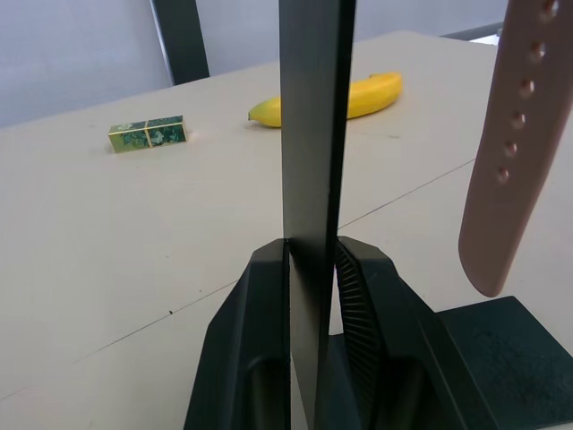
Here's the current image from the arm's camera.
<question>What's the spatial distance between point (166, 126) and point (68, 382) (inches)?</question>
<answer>10.1 in</answer>
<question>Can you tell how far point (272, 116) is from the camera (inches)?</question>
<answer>14.0 in</answer>
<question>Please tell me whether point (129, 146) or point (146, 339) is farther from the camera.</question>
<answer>Point (129, 146)</answer>
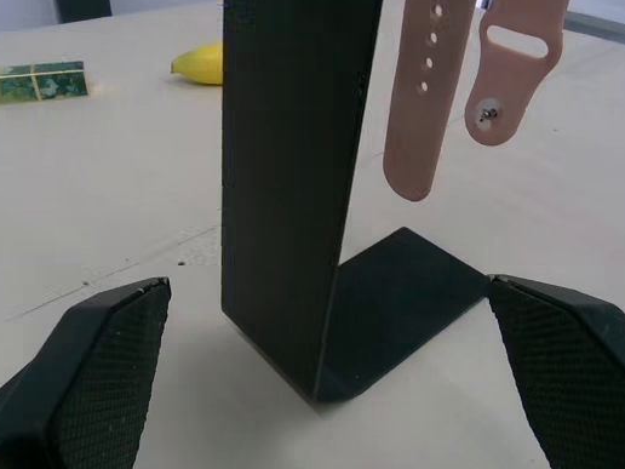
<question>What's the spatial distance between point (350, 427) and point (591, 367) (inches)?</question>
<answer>4.2 in</answer>
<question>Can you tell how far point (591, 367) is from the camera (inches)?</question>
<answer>2.7 in</answer>
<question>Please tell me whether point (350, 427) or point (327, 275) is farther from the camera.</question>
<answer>Point (350, 427)</answer>
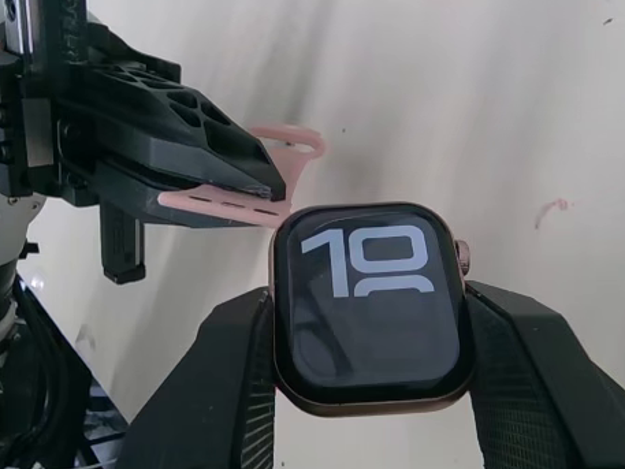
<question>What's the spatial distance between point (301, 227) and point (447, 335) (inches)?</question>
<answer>1.3 in</answer>
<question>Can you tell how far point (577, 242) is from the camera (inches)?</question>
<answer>5.8 in</answer>
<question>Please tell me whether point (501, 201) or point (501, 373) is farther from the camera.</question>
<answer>Point (501, 201)</answer>
